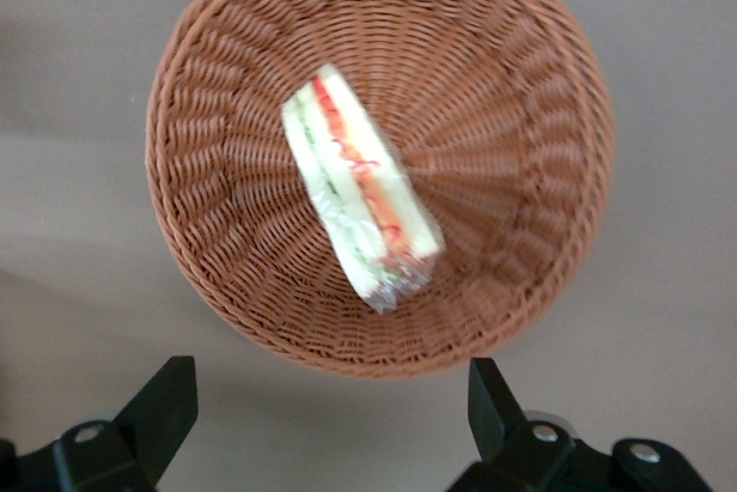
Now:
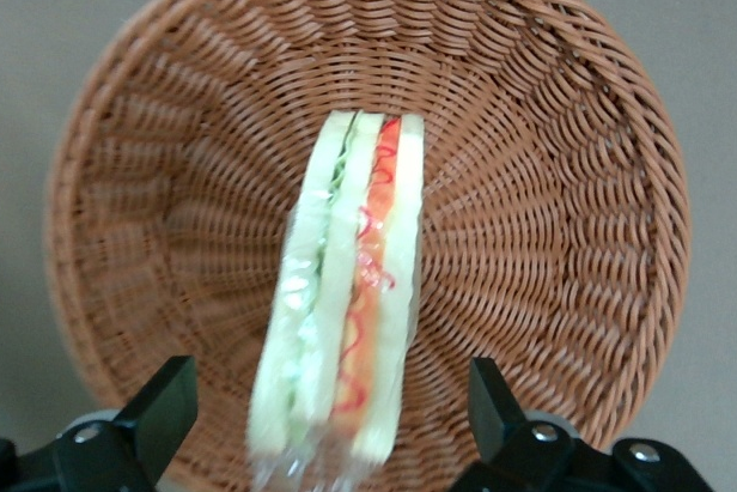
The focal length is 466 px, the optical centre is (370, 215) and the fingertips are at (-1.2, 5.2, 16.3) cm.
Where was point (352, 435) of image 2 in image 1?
[407, 251]
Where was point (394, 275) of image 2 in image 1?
[373, 159]
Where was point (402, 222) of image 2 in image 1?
[358, 128]
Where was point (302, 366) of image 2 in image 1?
[356, 239]
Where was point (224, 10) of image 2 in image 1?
[190, 76]
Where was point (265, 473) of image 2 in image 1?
[379, 303]
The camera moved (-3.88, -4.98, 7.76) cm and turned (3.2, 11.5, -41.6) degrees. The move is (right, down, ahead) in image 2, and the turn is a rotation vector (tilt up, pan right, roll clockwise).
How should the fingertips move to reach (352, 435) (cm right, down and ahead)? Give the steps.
Same point in image 1: (407, 251)
Lens distortion: small
Corrected for the turn = (407, 251) rotated by (-3.2, -11.5, 41.6) degrees = (278, 258)
Parallax in y = 258 - 435 = -177 px
Pixels from centre = 258 - 215 = 43 px
Depth = (focal length × move down - pixels from centre × move ahead) / parallax = (466 × (-4.98) - 43 × 7.76) / (-177) = (-2320.68 - 333.68) / (-177) = -2654.36 / (-177) = 15.0 cm
Right of the camera = (x - centre x) × depth / focal length = (352 - 370) × 15.0 / 466 = -0.6 cm
Down from the camera = (y - centre y) × depth / focal length = (435 - 215) × 15.0 / 466 = 7.1 cm
From the fingertips = (right, down, depth) - fingertips = (-0.6, 7.1, 15.0) - (-1.2, 5.2, 16.3) = (0.6, 1.9, -1.3) cm
Is that point where the fingertips would close? maybe
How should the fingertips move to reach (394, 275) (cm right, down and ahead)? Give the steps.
Same point in image 1: (373, 159)
Lens distortion: small
Corrected for the turn = (373, 159) rotated by (-3.2, -11.5, 41.6) degrees = (315, 166)
Parallax in y = 166 - 275 = -109 px
Pixels from centre = 166 - 215 = -49 px
Depth = (focal length × move down - pixels from centre × move ahead) / parallax = (466 × (-4.98) - (-49) × 7.76) / (-109) = (-2320.68 - (-380.24)) / (-109) = -1940.44 / (-109) = 17.8 cm
Right of the camera = (x - centre x) × depth / focal length = (394 - 370) × 17.8 / 466 = 0.9 cm
Down from the camera = (y - centre y) × depth / focal length = (275 - 215) × 17.8 / 466 = 2.3 cm
From the fingertips = (right, down, depth) - fingertips = (0.9, 2.3, 17.8) - (-1.2, 5.2, 16.3) = (2.1, -2.9, 1.5) cm
Is that point where the fingertips would close? no
